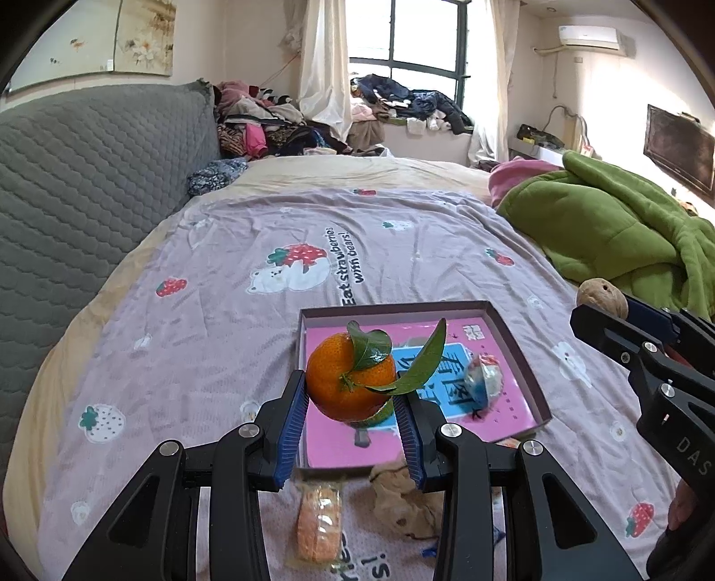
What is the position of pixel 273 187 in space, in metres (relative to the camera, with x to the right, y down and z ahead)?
(-0.293, -0.439, 0.925)

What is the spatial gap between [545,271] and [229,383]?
0.646m

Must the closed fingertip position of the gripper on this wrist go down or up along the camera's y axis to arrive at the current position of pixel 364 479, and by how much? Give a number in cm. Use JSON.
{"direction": "down", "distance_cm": 14.0}

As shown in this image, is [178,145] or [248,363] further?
[178,145]

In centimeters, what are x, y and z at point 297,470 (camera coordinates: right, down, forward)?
(-5.7, 16.7, 24.3)

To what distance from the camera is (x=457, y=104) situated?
2536 millimetres

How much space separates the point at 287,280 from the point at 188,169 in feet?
3.137

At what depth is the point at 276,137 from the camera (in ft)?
4.838

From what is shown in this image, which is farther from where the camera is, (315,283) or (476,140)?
(476,140)

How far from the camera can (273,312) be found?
41.9 cm

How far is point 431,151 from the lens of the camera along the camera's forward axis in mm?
2422

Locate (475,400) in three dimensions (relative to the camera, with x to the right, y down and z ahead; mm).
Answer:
(146, 113, 295)

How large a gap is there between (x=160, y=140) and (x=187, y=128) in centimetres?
25.4

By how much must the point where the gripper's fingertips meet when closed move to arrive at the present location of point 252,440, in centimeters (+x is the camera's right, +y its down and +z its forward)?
(-3.0, 0.6, -5.8)

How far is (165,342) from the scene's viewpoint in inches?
13.88

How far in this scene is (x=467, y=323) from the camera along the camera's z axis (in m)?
0.410

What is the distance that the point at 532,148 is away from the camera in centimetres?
206.2

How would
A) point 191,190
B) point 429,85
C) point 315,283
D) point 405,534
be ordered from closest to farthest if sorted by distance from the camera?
1. point 405,534
2. point 315,283
3. point 191,190
4. point 429,85

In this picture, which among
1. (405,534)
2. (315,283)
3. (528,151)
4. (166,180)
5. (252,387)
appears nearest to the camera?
(405,534)

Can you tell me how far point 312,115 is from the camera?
1.774 m

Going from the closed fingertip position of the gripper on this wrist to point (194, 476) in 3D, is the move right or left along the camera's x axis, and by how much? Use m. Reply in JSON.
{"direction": "left", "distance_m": 0.046}

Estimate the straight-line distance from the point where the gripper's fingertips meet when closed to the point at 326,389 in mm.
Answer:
31

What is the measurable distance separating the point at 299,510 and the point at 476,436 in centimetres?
22.5

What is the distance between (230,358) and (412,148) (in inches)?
107.73

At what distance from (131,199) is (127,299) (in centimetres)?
44.4

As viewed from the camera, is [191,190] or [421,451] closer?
[421,451]

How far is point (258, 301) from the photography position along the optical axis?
43.4cm
